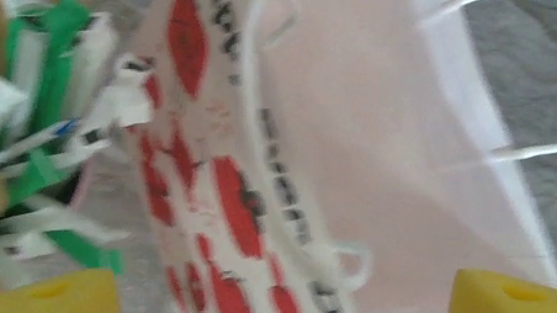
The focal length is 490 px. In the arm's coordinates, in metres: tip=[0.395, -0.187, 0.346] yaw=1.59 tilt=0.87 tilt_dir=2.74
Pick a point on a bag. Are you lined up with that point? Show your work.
Bag: at (288, 239)
Where the gripper would land if lowered straight down: (100, 280)
Offset right in the image ≈ 0.047 m
Offset up in the image ≈ 0.017 m
Image right, in the arm's axes = (cos(yaw), sin(yaw)) = (cos(1.59), sin(1.59)) = (-0.019, 1.000)
Image up, in the arm's axes = (-sin(yaw), cos(yaw)) = (-1.000, -0.019)
Move = offset right * image right + offset up * image up = 0.047 * (-0.019, 1.000) + 0.017 * (-1.000, -0.019) = (-0.018, 0.047) m
New position = tip + move = (0.395, -0.187) + (-0.018, 0.047) = (0.377, -0.140) m
Distance to move = sqrt((-0.018)^2 + 0.047^2) = 0.050 m
Lined up (within 0.02 m)? 0.050 >= 0.02, so no
